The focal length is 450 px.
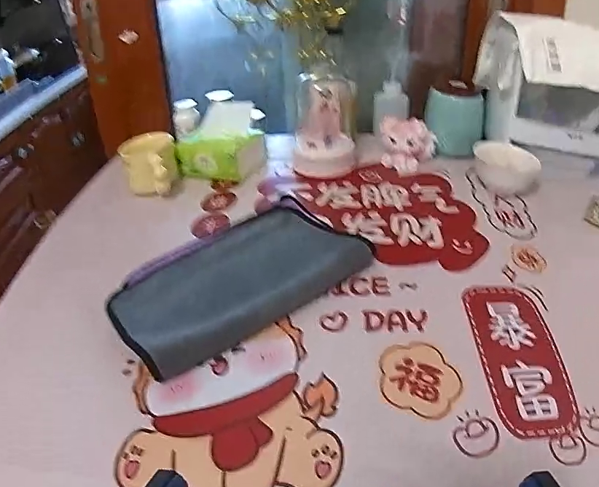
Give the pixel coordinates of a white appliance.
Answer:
(566, 95)

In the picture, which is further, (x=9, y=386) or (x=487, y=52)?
(x=487, y=52)

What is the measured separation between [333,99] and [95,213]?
45.1cm

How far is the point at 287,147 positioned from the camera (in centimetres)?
87.0

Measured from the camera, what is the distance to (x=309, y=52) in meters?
0.855

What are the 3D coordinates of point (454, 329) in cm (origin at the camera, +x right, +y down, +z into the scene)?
(16.8, 8.9, 46.1)

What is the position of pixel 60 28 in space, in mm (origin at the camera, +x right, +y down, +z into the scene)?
(-1160, -1125, 1796)

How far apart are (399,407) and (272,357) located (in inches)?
5.46

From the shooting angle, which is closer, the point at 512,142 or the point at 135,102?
the point at 512,142

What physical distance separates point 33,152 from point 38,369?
1512 mm

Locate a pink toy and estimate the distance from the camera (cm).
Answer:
[406,138], 75.4 cm

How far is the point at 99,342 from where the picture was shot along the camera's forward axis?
0.483 m

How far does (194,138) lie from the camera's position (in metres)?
0.766

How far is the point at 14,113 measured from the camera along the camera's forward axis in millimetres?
1516

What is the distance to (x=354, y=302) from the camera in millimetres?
504

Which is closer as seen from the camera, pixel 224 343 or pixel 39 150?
pixel 224 343

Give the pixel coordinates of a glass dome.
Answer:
(326, 117)

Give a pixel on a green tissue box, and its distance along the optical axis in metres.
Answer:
[220,153], 0.735 metres

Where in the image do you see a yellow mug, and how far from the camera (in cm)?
[147, 162], 70.8 cm

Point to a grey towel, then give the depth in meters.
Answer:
(238,288), 0.516 meters

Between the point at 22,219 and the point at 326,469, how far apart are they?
5.538 feet

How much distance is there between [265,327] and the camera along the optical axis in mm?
480

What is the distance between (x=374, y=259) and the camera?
0.566 meters
